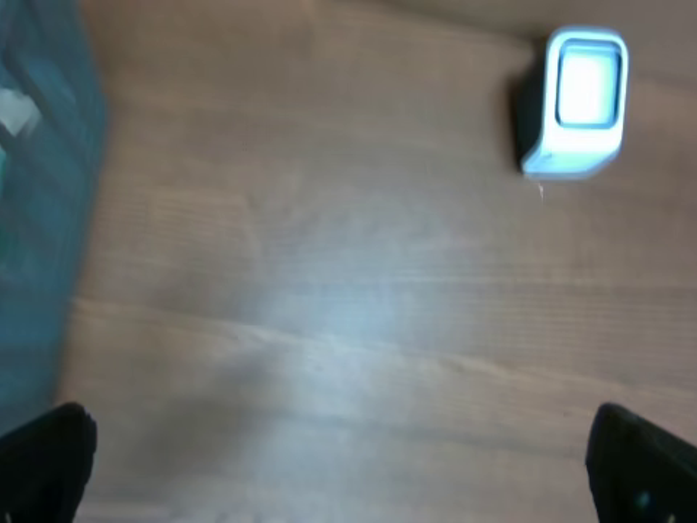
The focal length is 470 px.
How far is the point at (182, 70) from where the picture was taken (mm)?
Roughly 469 millimeters.
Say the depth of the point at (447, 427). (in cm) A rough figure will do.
It's 45 centimeters away.
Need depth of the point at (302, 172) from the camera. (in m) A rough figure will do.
About 0.47 meters from the camera.
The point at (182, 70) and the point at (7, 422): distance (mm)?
About 348 millimeters.
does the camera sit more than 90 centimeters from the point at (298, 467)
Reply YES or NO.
NO
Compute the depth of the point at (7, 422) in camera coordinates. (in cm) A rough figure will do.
30 centimeters from the camera.
